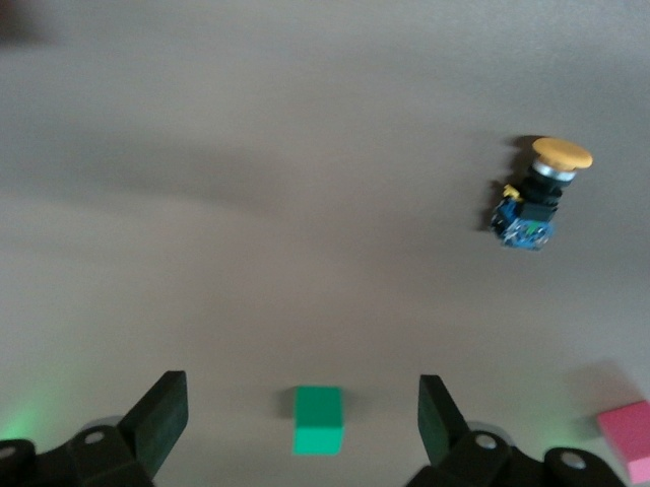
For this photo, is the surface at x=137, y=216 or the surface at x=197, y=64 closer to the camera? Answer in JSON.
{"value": "surface at x=197, y=64"}
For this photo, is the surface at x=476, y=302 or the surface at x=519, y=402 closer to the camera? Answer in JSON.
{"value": "surface at x=476, y=302"}
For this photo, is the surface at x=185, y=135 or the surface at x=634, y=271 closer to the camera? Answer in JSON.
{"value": "surface at x=185, y=135"}
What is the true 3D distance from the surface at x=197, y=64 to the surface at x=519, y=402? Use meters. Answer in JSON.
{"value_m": 0.482}
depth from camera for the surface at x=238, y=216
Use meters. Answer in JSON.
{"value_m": 0.310}
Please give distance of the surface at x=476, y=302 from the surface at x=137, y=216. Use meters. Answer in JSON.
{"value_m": 0.306}
